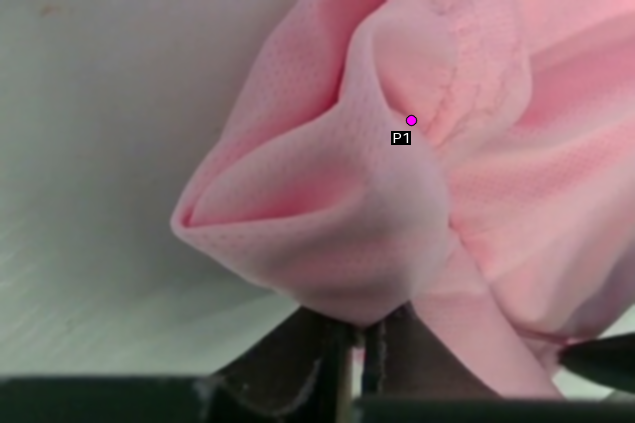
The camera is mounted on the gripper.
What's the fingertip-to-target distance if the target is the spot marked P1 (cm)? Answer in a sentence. It measures 5.0 centimeters.
